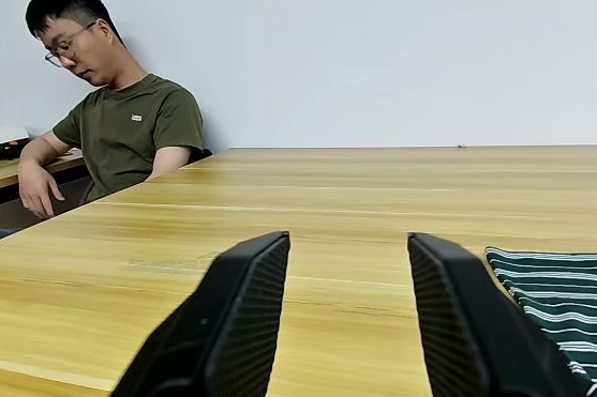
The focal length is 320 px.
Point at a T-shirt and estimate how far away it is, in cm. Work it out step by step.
Location: (119, 127)
Opposite edges: (82, 151), (196, 102)
Apparent span = √((196 − 82)² + (151 − 102)²) = 124 px
Actual span ≈ 34.3 cm
Distance = focal length × actual span / apparent span = 320 × 34.3 / 124 = 88.5 cm
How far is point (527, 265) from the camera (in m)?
0.34
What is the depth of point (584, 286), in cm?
30.3
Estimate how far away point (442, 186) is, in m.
0.58
